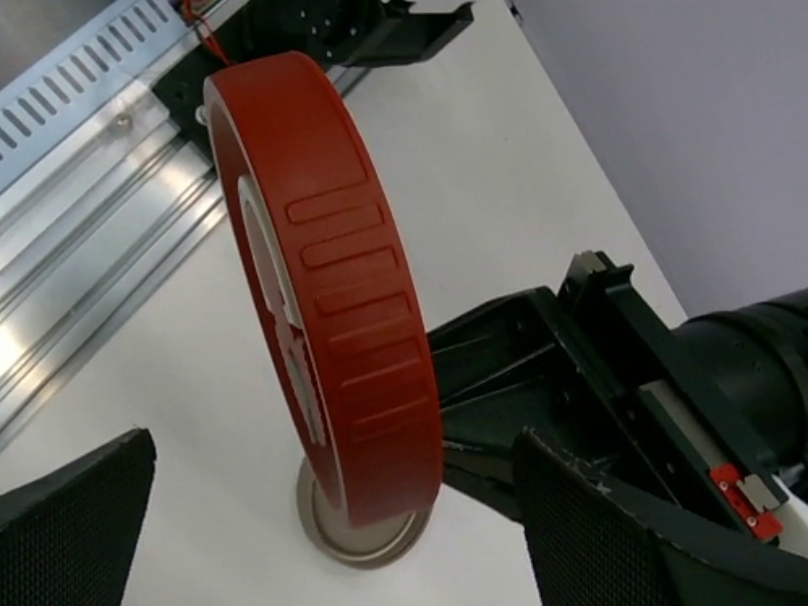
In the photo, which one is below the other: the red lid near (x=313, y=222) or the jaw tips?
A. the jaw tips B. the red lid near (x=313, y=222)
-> A
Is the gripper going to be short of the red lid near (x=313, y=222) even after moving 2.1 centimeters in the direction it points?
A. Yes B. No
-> B
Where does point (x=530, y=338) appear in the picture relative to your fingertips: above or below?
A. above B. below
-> A
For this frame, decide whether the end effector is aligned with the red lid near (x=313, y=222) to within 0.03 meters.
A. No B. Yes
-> A
